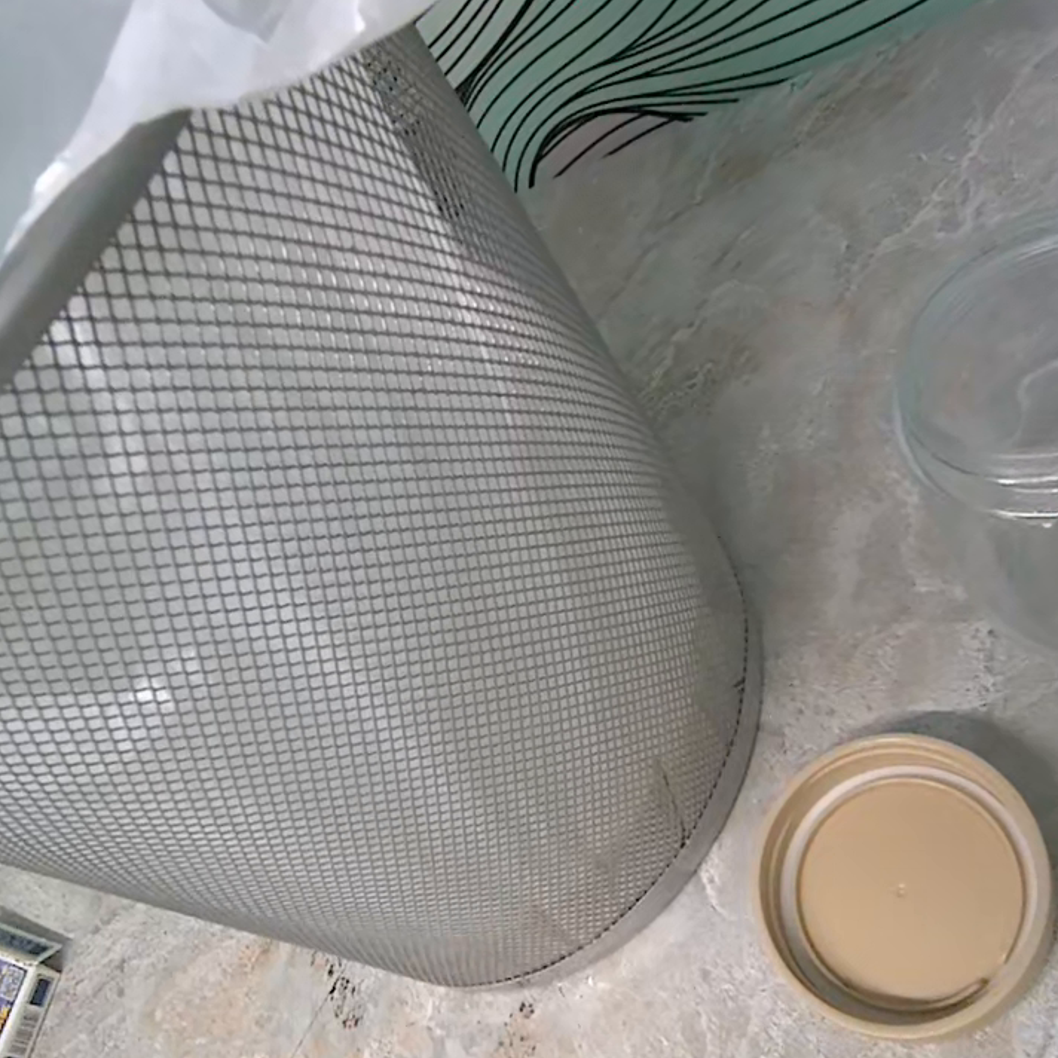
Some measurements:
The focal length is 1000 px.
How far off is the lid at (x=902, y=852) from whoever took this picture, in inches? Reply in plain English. Along the camera's viewing axis, the lid at (x=902, y=852) is 12.1in out.
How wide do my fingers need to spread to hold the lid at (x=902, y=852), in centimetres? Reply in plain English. Measured across, the lid at (x=902, y=852) comes to 8.1cm.
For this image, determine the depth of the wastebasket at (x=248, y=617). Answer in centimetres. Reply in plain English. The camera is separated from the wastebasket at (x=248, y=617) by 19.4cm.
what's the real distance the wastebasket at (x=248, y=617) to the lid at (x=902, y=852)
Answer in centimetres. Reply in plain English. The vector from the wastebasket at (x=248, y=617) to the lid at (x=902, y=852) has a length of 21.7cm.
